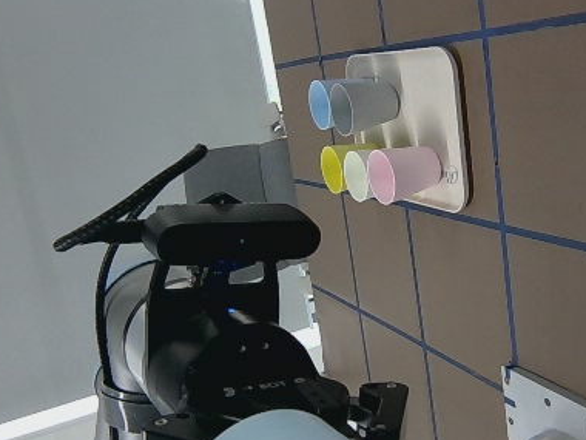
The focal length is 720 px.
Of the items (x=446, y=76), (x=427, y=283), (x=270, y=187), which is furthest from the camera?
(x=270, y=187)

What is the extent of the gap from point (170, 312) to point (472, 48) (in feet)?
2.055

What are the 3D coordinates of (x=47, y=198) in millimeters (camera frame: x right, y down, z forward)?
(-781, -68, 2361)

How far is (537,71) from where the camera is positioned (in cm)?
76.6

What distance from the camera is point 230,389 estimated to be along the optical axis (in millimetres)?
323

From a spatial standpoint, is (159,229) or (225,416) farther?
(159,229)

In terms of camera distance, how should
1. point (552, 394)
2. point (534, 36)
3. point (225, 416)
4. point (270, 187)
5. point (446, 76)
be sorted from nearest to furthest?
1. point (225, 416)
2. point (534, 36)
3. point (552, 394)
4. point (446, 76)
5. point (270, 187)

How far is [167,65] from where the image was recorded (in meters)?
2.429

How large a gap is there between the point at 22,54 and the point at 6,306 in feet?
2.602

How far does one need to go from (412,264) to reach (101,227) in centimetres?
80.7

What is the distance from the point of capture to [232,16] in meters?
2.471

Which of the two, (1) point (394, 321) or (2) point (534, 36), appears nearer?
(2) point (534, 36)

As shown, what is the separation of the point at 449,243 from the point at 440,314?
0.132 metres

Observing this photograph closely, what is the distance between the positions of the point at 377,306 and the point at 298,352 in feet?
3.164

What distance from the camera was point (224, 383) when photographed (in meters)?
0.328

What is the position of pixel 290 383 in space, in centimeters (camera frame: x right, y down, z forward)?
(-0.1, 7.5, 33.0)

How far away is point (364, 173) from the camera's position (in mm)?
1031

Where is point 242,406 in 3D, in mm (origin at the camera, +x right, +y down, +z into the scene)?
(-21, 80, 309)

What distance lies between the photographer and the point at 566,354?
2.712 ft

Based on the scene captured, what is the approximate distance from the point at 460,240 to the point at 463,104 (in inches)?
7.65

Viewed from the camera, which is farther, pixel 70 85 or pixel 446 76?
pixel 70 85

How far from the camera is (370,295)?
1.314 m

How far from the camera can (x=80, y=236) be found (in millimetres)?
390
